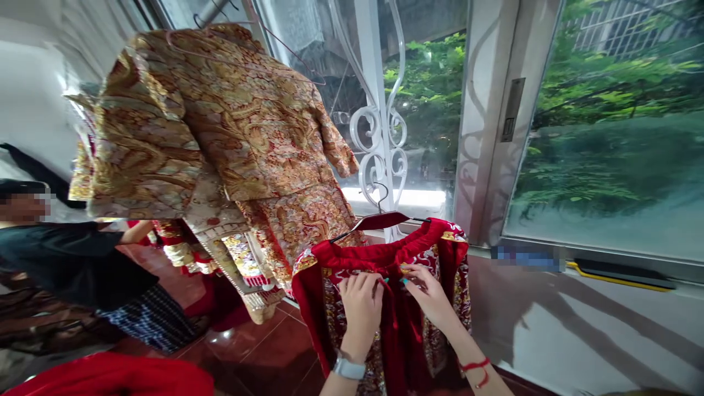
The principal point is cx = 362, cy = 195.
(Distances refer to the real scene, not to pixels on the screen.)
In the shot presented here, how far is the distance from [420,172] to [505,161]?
0.246m

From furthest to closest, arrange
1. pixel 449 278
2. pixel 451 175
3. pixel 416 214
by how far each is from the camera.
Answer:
pixel 416 214, pixel 451 175, pixel 449 278

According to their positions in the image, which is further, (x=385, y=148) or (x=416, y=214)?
(x=416, y=214)

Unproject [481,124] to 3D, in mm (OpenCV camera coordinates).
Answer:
(331, -262, 489)

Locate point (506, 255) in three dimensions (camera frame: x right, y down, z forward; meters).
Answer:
(0.502, 0.277, 0.613)

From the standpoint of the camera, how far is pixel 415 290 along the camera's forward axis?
31.5 cm

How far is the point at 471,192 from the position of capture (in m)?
0.597

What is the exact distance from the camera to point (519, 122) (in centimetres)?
44.7

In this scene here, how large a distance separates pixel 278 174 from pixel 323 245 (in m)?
0.282

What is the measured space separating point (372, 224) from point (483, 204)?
1.526 feet

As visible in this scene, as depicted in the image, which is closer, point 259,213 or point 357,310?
point 357,310

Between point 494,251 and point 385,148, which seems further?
point 494,251

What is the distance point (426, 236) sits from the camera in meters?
0.397

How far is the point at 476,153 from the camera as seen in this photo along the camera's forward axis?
533 mm

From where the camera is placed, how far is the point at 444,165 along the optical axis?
2.038ft

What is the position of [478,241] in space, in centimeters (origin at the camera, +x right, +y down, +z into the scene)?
(46.2, 24.2, 70.0)

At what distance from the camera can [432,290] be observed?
0.312 meters

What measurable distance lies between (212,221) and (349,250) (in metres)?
0.381

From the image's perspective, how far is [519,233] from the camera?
0.612 meters

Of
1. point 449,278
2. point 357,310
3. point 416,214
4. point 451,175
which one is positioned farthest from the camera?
point 416,214

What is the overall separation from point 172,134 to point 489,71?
27.67 inches

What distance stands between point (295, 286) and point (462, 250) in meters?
0.386

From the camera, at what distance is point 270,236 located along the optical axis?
1.683 feet
